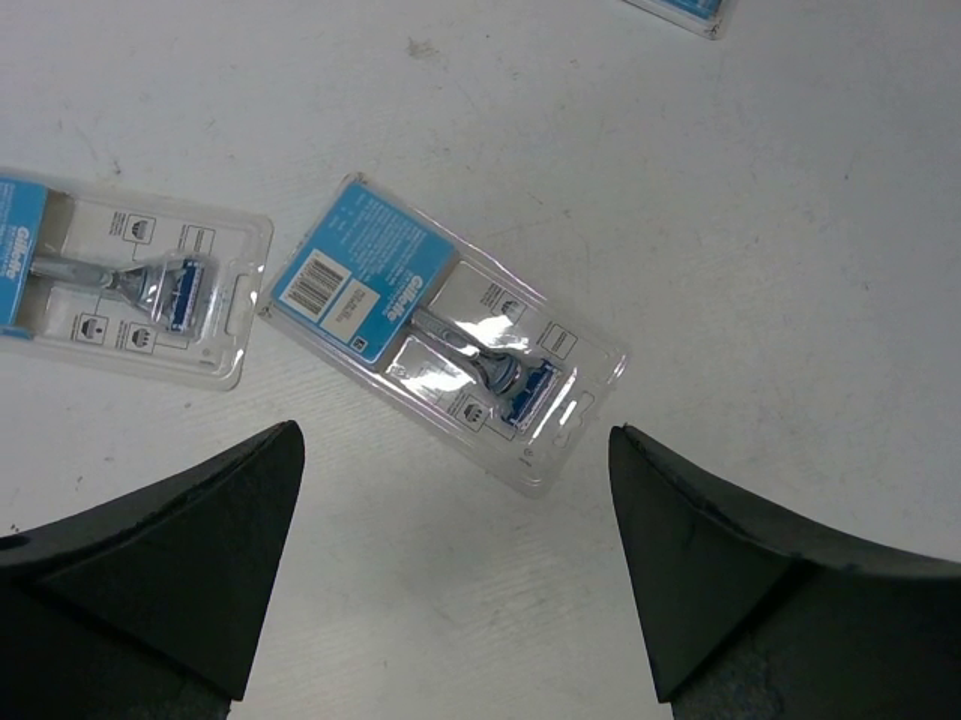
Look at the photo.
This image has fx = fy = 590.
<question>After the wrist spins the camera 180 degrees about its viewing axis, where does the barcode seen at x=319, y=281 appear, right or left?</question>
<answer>Right.</answer>
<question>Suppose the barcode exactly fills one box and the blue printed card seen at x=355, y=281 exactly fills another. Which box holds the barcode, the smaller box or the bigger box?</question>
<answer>The smaller box.</answer>
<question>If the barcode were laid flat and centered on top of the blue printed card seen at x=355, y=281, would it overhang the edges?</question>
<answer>No.</answer>
